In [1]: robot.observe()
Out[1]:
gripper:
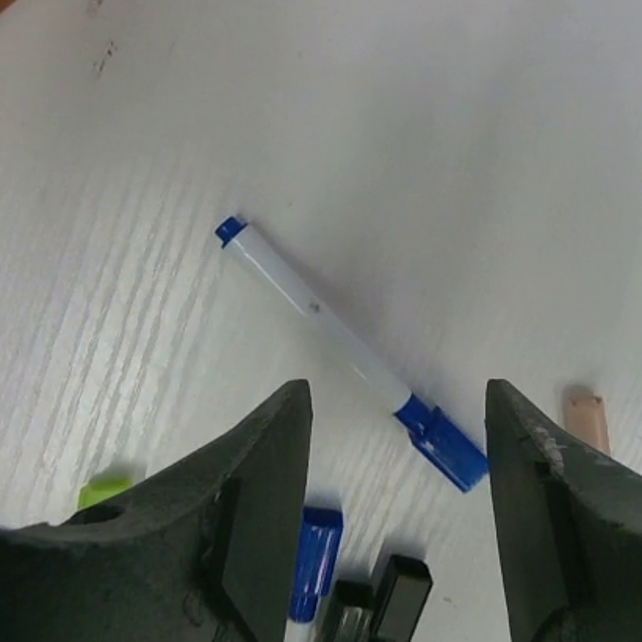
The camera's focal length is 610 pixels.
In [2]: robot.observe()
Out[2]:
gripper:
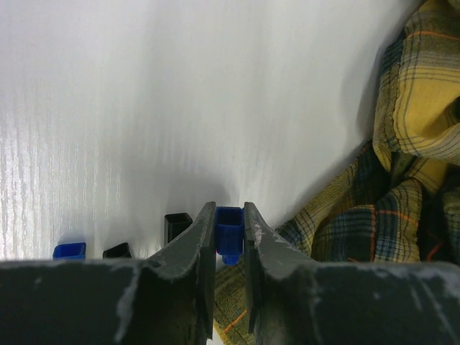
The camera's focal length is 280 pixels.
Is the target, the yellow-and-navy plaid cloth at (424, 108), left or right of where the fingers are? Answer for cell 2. To grasp the yellow-and-navy plaid cloth at (424, 108), the jaws have to slide right.
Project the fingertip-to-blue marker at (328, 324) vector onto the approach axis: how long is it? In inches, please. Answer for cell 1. The axial distance from the jaws to the blue marker at (328, 324) is 1.1 inches.
